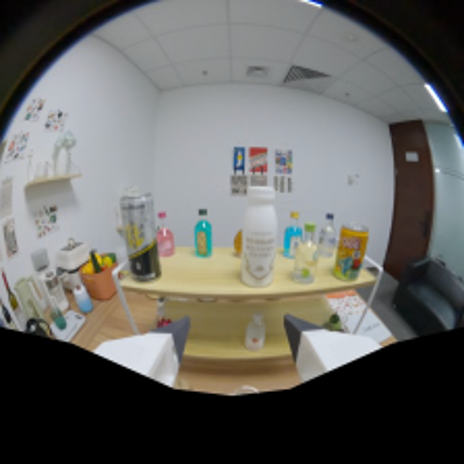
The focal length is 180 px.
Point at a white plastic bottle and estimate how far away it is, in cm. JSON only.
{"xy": [259, 224], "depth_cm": 24.6}
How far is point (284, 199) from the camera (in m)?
2.04
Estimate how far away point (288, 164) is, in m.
1.93
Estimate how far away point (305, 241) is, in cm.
26.6
